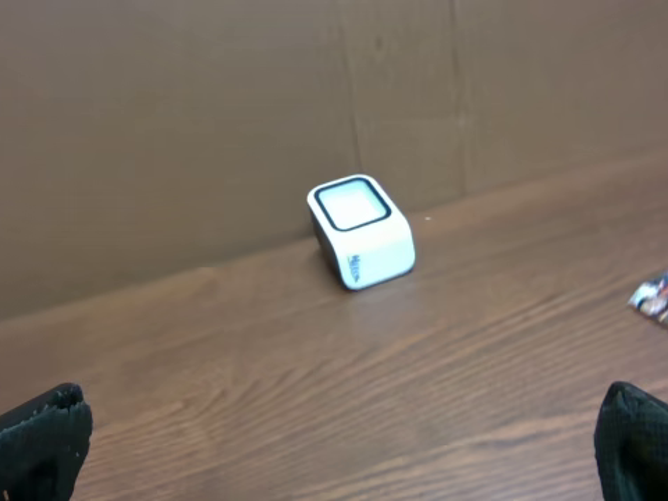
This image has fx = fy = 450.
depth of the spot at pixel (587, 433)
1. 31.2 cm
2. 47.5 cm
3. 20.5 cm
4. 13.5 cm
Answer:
1.
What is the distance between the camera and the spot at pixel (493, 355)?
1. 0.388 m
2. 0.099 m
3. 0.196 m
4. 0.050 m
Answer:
1.
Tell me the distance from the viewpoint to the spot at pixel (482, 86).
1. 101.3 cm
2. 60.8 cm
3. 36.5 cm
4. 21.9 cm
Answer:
2.
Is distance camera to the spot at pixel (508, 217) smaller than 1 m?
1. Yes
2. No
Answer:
1.
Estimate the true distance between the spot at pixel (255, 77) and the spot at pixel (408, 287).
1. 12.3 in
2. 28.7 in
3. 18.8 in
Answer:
1.
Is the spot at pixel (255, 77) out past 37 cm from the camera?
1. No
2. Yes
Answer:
2.
